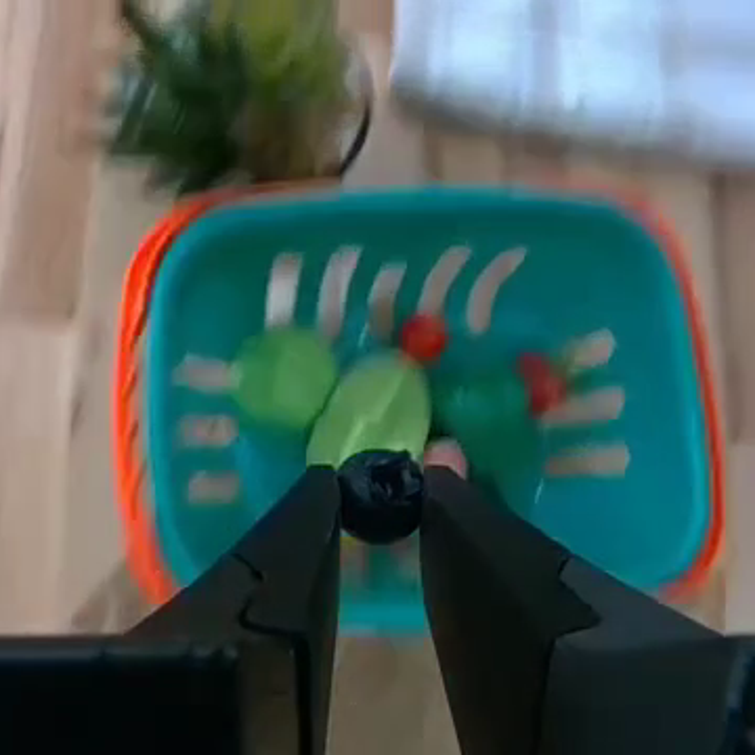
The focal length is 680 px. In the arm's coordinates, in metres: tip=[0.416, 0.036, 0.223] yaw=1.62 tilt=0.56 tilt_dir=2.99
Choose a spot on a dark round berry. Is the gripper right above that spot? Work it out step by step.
Dark round berry: at (380, 479)
Spot straight below the gripper: (390, 501)
Error right in the image ≈ -0.003 m
Error up in the image ≈ 0.003 m
Image right, in the arm's axes = (cos(yaw), sin(yaw)) = (cos(1.62), sin(1.62)) = (-0.049, 0.999)
Image up, in the arm's axes = (-sin(yaw), cos(yaw)) = (-0.999, -0.049)
Move = error right * image right + error up * image up = -0.003 * (-0.049, 0.999) + 0.003 * (-0.999, -0.049) = (-0.003, -0.003) m
Goal = tip + move = (0.416, 0.036) + (-0.003, -0.003) = (0.413, 0.033) m
Length of the move = sqrt((-0.003)^2 + (-0.003)^2) = 0.004 m
Lined up (within 0.02 m)? 0.004 < 0.02, so yes
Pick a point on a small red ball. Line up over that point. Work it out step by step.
Small red ball: at (544, 380)
Spot straight below the gripper: (390, 501)
Error right in the image ≈ 0.120 m
Error up in the image ≈ 0.064 m
Image right, in the arm's axes = (cos(yaw), sin(yaw)) = (cos(1.62), sin(1.62)) = (-0.049, 0.999)
Image up, in the arm's axes = (-sin(yaw), cos(yaw)) = (-0.999, -0.049)
Move = error right * image right + error up * image up = 0.120 * (-0.049, 0.999) + 0.064 * (-0.999, -0.049) = (-0.070, 0.117) m
Goal = tip + move = (0.416, 0.036) + (-0.070, 0.117) = (0.346, 0.153) m
Length of the move = sqrt((-0.070)^2 + 0.117^2) = 0.136 m
Lined up before moving (within 0.02 m)? 0.136 >= 0.02, so no
